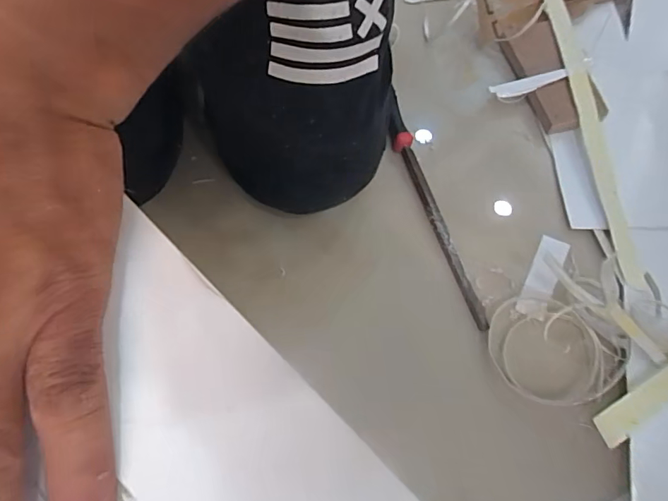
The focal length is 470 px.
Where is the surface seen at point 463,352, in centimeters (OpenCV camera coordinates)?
(11.6, 9.1, 42.2)

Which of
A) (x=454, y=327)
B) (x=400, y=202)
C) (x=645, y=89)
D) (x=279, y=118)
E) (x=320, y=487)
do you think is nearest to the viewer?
(x=320, y=487)

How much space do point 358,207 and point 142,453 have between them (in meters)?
0.359

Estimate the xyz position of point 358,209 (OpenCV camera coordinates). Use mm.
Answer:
(24, -41, 465)

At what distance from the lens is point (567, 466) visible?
1.226 ft

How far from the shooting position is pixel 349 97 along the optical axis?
0.367 m

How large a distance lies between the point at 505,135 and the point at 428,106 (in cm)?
10.1

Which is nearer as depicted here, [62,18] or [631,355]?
[62,18]

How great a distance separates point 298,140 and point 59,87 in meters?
0.243

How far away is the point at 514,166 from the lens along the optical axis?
530mm

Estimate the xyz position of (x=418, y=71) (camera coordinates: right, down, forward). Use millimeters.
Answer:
(103, -219, 579)

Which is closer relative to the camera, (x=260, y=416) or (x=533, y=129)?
(x=260, y=416)

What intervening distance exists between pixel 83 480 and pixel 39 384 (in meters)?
0.026

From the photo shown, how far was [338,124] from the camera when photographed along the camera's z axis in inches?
14.52

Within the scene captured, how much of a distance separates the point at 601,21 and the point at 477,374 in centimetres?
44.3

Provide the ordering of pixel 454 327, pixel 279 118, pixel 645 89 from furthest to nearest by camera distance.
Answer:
1. pixel 645 89
2. pixel 454 327
3. pixel 279 118

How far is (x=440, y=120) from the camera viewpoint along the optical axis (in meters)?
0.584

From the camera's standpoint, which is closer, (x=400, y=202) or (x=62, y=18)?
(x=62, y=18)

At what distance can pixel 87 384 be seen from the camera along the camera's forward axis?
0.121 metres

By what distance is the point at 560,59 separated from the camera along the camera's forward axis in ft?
1.725

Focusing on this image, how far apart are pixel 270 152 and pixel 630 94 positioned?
82.5cm

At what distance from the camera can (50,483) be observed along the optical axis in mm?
118

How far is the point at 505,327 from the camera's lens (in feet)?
1.409
